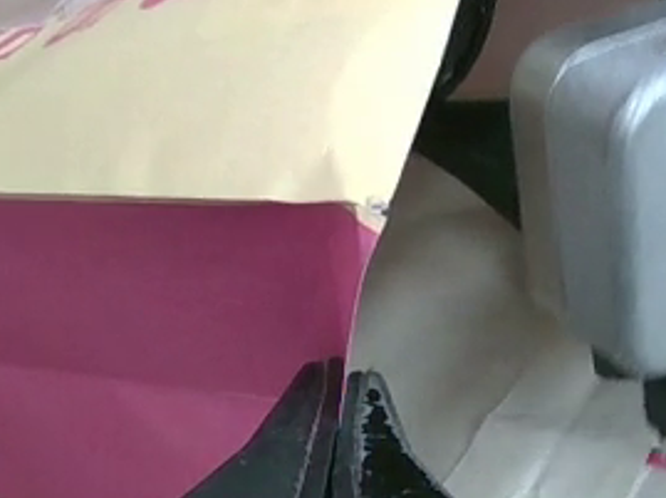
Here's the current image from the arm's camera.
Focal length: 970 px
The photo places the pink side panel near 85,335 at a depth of 175 mm.
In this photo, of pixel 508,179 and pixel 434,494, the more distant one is pixel 508,179.
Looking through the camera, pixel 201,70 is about 134 mm away.
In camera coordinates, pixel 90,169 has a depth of 136 mm.
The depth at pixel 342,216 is 114 mm.
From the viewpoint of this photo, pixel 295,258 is 126 mm away.
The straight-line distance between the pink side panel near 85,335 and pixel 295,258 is 64 mm.
